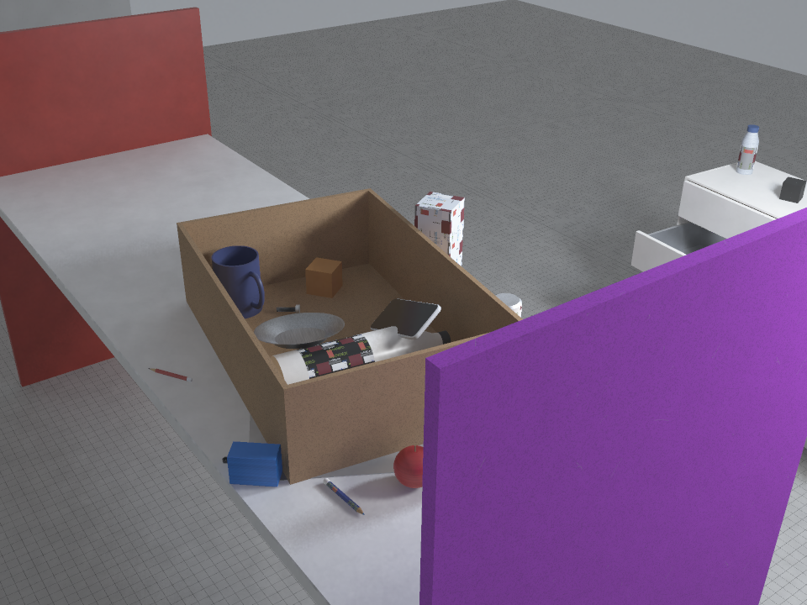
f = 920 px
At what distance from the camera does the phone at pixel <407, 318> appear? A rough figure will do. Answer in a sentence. Looking through the camera, the phone at pixel <407, 318> is about 5 feet away.
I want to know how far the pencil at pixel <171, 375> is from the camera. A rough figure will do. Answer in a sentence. From the lens, the pencil at pixel <171, 375> is about 5 feet away.
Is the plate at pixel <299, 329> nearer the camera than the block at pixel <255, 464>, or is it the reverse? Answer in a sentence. Between the plate at pixel <299, 329> and the block at pixel <255, 464>, the lens is nearest to the block.
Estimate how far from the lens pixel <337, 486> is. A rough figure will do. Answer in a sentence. Pixel <337, 486> lies at roughly 4 feet from the camera.
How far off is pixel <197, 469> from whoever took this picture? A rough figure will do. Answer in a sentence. The depth at pixel <197, 469> is 8 feet.
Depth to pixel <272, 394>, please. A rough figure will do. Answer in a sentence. From the viewpoint of this photo, pixel <272, 394> is 4 feet away.
